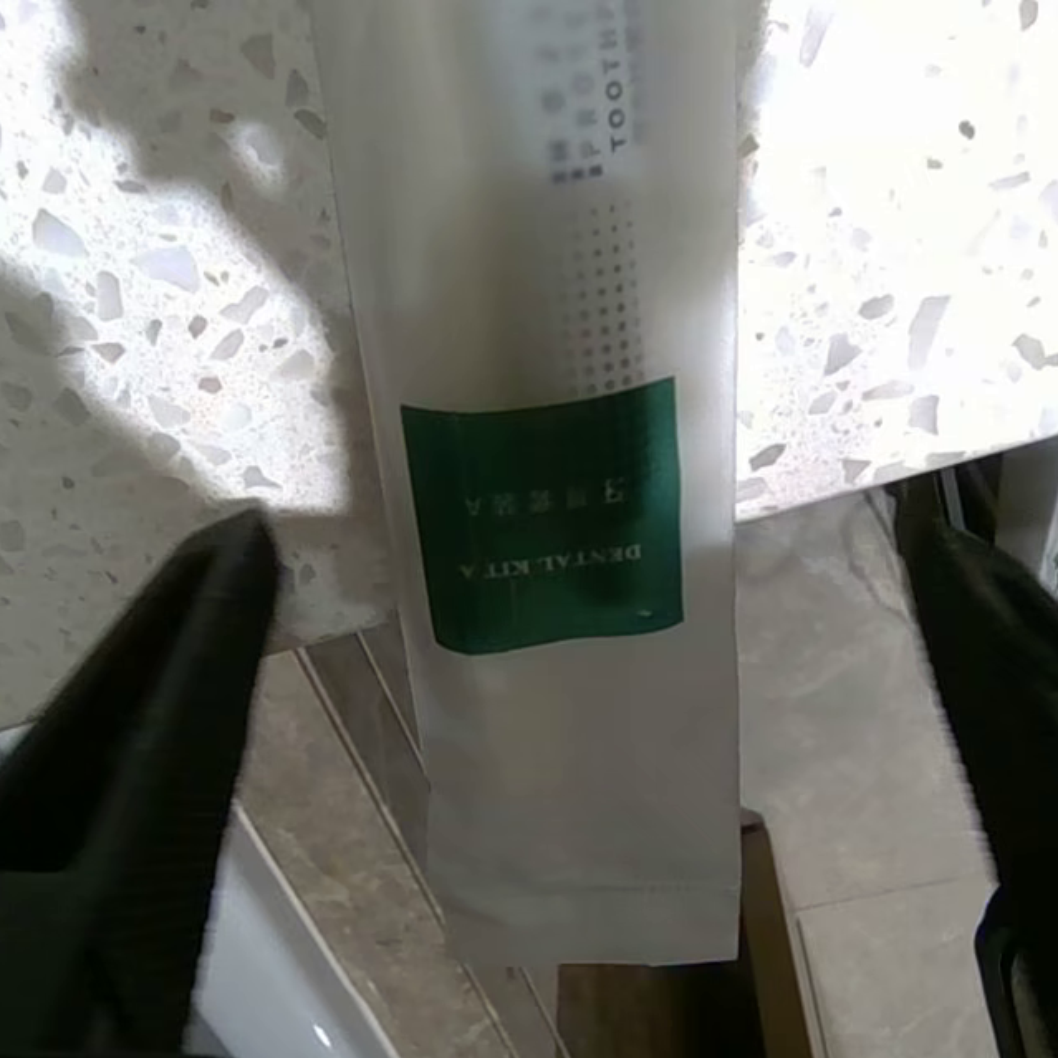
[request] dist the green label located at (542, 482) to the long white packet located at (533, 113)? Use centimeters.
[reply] It comes to 3.4 centimeters.
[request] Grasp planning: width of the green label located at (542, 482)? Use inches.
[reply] 1.1 inches
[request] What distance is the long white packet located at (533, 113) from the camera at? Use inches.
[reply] Close to 3.8 inches.
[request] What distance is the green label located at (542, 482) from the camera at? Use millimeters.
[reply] Depth: 109 millimeters.
